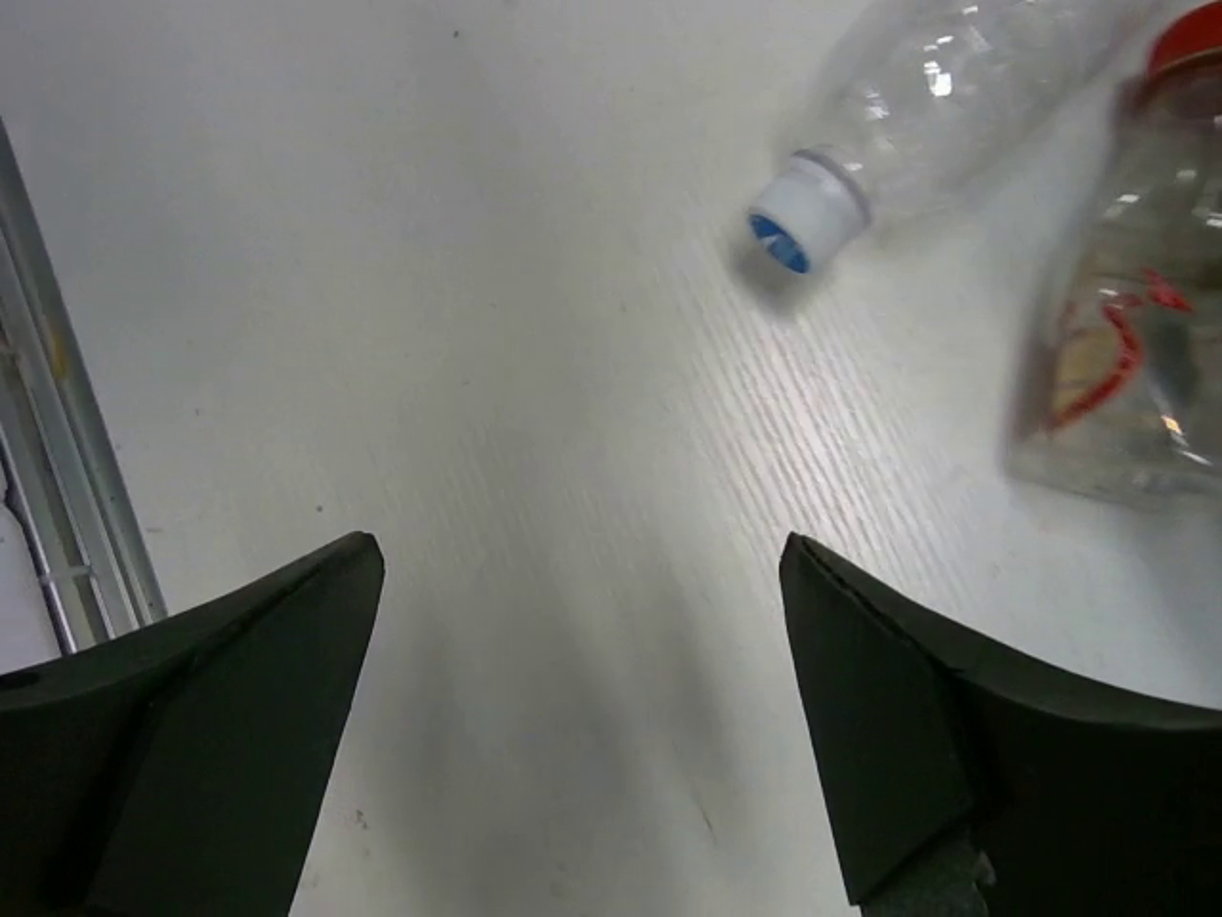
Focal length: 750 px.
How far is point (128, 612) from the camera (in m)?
0.276
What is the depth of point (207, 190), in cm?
28.5
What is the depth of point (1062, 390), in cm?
22.4
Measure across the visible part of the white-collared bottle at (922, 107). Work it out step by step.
Physical span ≈ 7.0 cm
Edges: (848, 33), (985, 171)
Apparent span = √((985 − 848)² + (171 − 33)²) = 194 px
